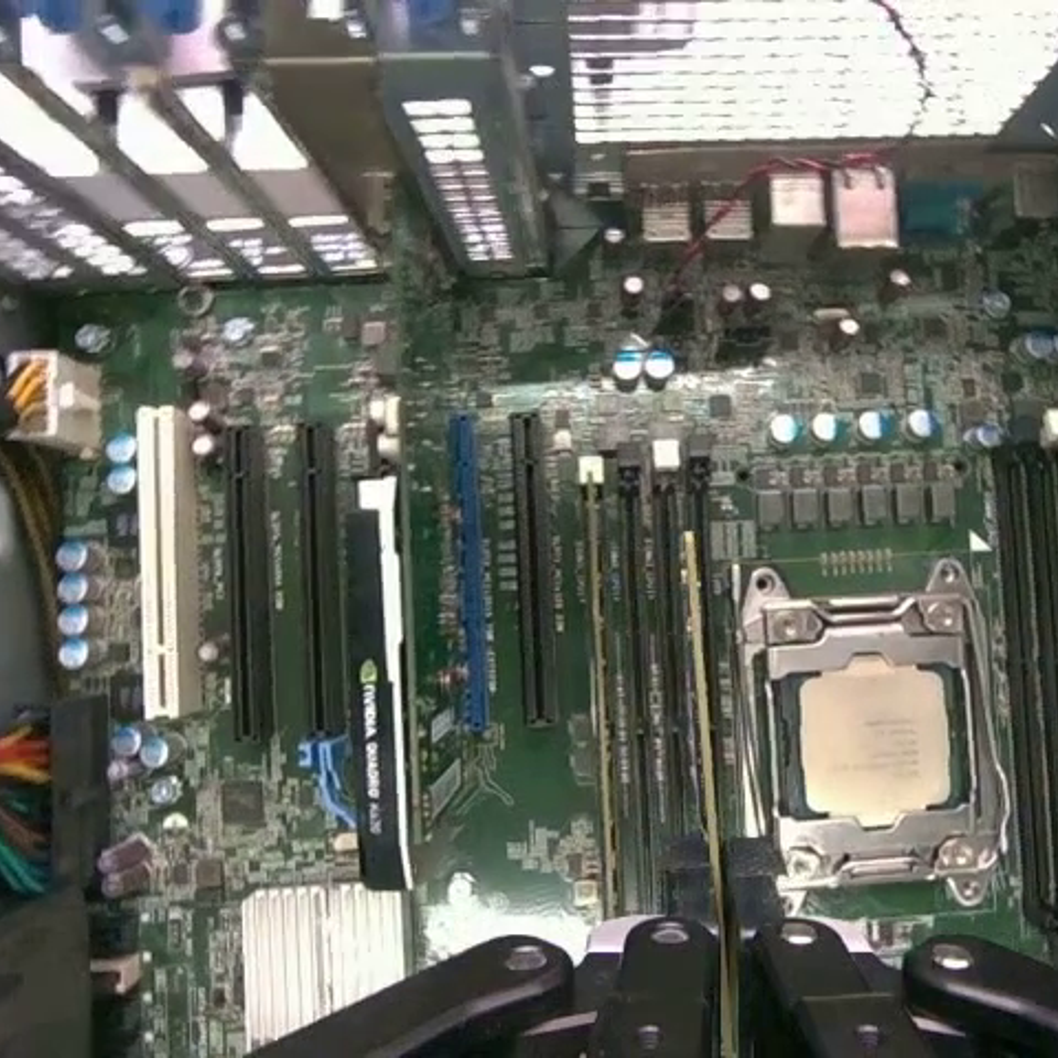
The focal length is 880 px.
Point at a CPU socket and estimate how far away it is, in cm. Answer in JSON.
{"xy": [873, 776], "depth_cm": 25.2}
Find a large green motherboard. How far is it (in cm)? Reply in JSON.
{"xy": [569, 435], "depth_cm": 26.0}
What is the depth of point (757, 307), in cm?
26.0
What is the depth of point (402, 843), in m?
0.185
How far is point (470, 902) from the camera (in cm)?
25.1
